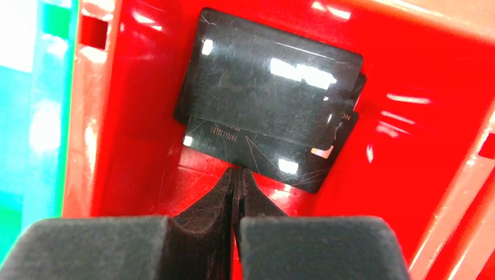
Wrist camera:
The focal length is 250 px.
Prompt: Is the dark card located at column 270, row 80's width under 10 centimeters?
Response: yes

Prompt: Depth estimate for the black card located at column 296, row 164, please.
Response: I'd say 14.1 centimeters.

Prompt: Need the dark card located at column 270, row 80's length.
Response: Looks like 8.2 centimeters.

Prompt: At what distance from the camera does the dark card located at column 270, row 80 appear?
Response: It's roughly 12.5 centimeters from the lens.

